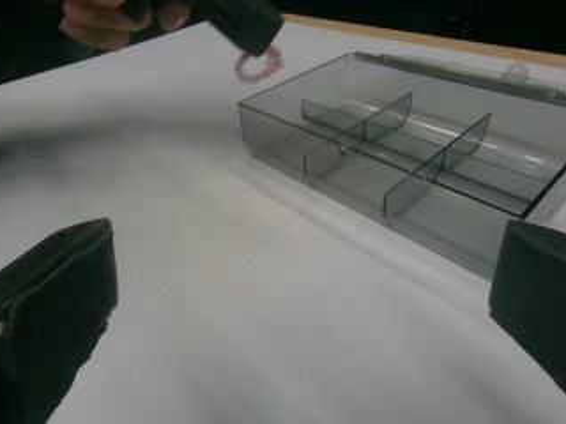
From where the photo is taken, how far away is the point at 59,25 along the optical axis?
0.233 meters

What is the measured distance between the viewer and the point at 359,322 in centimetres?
17.5

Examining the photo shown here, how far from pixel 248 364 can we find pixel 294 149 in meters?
0.132

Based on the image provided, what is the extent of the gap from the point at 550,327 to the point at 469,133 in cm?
20.5

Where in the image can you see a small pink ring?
[260, 66]

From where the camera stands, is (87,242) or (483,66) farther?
(483,66)

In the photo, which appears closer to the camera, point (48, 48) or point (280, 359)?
point (280, 359)

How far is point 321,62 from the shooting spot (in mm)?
439

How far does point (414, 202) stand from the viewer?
0.632 feet

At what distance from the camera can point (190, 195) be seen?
0.849ft

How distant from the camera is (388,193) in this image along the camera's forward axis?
0.201 m

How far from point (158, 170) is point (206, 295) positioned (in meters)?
0.131

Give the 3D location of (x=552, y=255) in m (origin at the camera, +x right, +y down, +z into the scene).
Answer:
(0.048, 0.008, 0.070)

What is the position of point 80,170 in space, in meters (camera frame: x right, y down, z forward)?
(-0.159, -0.033, 0.293)

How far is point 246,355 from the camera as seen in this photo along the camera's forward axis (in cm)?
16.6

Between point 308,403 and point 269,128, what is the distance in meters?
0.162

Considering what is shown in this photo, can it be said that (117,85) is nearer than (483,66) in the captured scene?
No

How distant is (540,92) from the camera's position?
24.1 cm
